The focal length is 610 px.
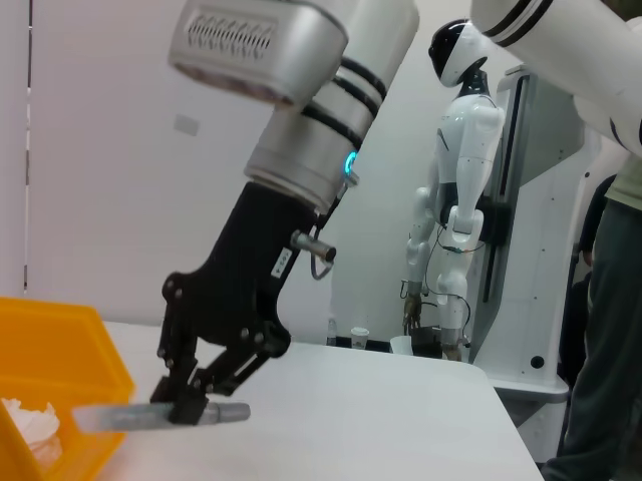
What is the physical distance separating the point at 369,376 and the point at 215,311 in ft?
1.170

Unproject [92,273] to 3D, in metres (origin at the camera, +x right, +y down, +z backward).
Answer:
(-0.290, 0.040, -0.805)

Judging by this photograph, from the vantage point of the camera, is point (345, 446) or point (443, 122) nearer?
point (345, 446)

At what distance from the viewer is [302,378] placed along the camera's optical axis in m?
0.671

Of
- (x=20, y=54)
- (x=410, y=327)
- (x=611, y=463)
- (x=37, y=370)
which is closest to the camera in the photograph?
(x=37, y=370)

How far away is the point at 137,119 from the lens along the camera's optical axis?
0.771 metres

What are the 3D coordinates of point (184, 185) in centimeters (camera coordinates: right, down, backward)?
(-16.6, -7.3, -78.3)

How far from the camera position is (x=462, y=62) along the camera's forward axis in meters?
1.963

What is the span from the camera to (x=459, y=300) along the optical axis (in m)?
1.842

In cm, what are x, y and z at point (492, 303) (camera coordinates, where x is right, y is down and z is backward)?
(59.3, 20.1, -204.3)

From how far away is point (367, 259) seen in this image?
8.687 feet

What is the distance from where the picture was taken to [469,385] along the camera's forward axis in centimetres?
69.8

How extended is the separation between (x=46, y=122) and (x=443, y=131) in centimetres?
146.4

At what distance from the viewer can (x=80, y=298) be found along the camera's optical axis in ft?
2.661

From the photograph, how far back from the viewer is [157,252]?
0.798 metres

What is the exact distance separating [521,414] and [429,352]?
0.350 meters

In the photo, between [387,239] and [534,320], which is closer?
[534,320]

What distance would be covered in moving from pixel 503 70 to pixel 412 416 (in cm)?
201.7

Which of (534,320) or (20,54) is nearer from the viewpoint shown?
(20,54)

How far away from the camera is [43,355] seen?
46.2 cm

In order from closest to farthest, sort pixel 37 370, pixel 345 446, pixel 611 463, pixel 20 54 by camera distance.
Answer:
pixel 37 370
pixel 345 446
pixel 20 54
pixel 611 463

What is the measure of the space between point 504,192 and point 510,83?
359mm

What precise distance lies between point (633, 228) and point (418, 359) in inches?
34.87
